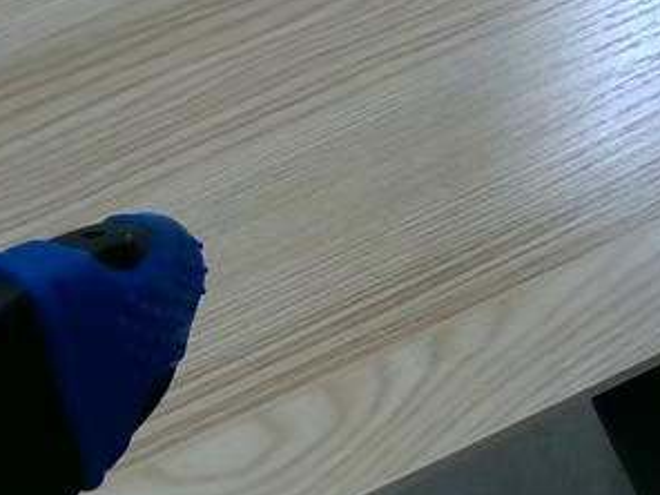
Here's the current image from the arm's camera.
Q1. how far away is the spot at pixel [641, 103] from the camera in this shot
Roughly is fine. Don't use digits.
A1. Twenty-six centimetres.

Q2. how far away is the spot at pixel [143, 451] from the camera in this shot
Roughly is fine. Don't use digits.
A2. Twenty-seven centimetres.

Q3. how far away is the spot at pixel [629, 83] from the camera in this shot
Roughly is fine. Don't use digits.
A3. Twenty-seven centimetres.

Q4. how far away is the spot at pixel [551, 50] from the camera in this shot
Roughly is fine. Don't use digits.
A4. Twenty-eight centimetres.

Q5. how far away is the spot at pixel [103, 134] from the camera in this shot
Roughly is fine. Don't use digits.
A5. Thirty-two centimetres.

Q6. how far away is the spot at pixel [132, 248] from the camera in this shot
Roughly is fine. Don't use digits.
A6. Ten centimetres.

Q7. How far does the camera sit from the spot at pixel [478, 114]? Roughly is fine. Don't use digits.
A7. Twenty-eight centimetres.

Q8. From the spot at pixel [641, 103], how far is the spot at pixel [103, 134]? Roughly is fine. Don't use digits.
A8. Eighteen centimetres.

